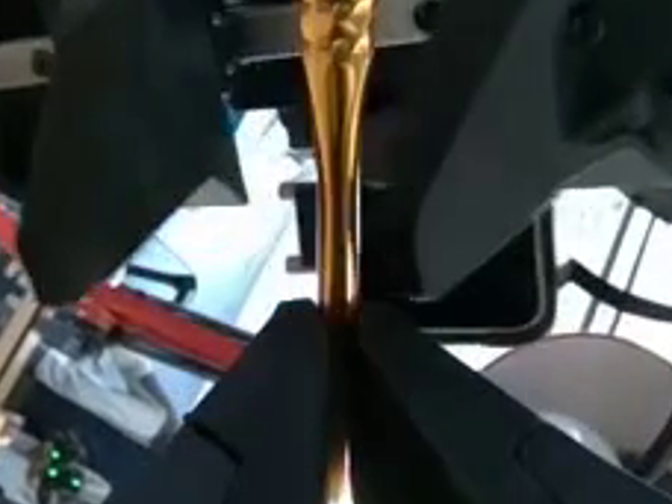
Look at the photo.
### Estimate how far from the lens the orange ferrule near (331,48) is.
97 millimeters

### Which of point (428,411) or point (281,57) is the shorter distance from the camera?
Point (428,411)

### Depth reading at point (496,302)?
209 millimeters

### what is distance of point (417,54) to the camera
176 millimeters

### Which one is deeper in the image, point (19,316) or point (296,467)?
Point (19,316)

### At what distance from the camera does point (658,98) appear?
150 millimeters

